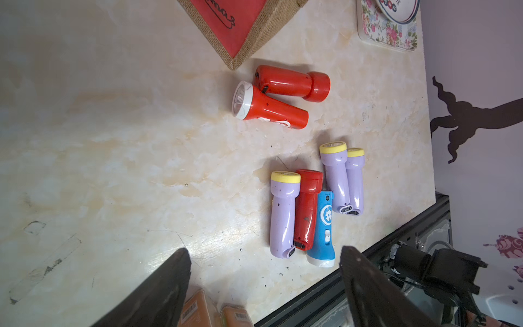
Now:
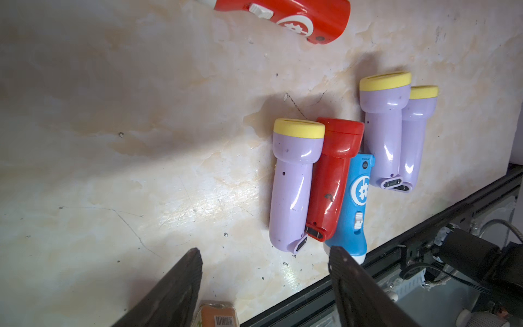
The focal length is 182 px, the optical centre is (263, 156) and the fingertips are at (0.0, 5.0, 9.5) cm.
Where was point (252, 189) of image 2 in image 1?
[258, 217]
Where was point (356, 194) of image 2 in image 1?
[323, 217]
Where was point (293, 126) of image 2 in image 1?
[282, 176]
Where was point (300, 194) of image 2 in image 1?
[289, 217]
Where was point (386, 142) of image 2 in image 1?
[339, 182]
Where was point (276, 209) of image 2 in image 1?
[274, 228]
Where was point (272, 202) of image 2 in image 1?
[271, 224]
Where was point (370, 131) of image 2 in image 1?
[328, 176]
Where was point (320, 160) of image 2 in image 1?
[299, 195]
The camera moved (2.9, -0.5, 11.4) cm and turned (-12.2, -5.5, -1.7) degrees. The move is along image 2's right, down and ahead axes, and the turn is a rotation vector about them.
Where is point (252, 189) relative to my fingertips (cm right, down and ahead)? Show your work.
Same point in image 1: (258, 217)
Lens distortion: small
Without the rotation = (258, 217) rotated by (12.2, 5.5, 1.7) degrees = (274, 176)
Disparity in x = 274 - 252 = 22 px
Pixels from centre = 274 - 263 = 11 px
Depth = (focal length × move right - pixels from centre × move ahead) / disparity = (182 × 2.9 - 11 × 11.4) / 22 = (527.8 - 125.4) / 22 = 402.4 / 22 = 18.3 cm
Right of the camera ≈ -1.1 cm
Down from the camera ≈ 3.1 cm
Offset = (right, down, depth) - fingertips = (-1.1, 3.1, 18.3) - (0.0, 5.0, 9.5) = (-1.1, -1.9, 8.8) cm
Between the fingers? no
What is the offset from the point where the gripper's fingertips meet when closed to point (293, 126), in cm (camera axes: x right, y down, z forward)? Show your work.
Same point in image 1: (282, 176)
Lens distortion: small, but non-square pixels can throw off triangulation
Estimated depth ≈ 14.9 cm
Right of the camera ≈ 2.4 cm
Down from the camera ≈ -2.3 cm
Offset = (right, down, depth) - fingertips = (2.4, -2.3, 14.9) - (0.0, 5.0, 9.5) = (2.4, -7.3, 5.4) cm
Between the fingers? no
